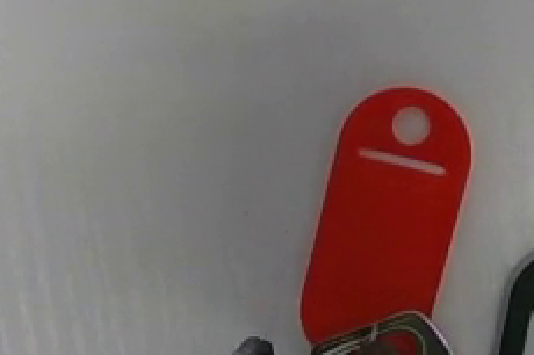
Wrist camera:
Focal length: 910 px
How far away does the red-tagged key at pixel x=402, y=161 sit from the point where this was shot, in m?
0.148 m
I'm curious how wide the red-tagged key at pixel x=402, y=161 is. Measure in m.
0.021 m
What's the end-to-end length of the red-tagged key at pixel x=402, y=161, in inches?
1.6 in
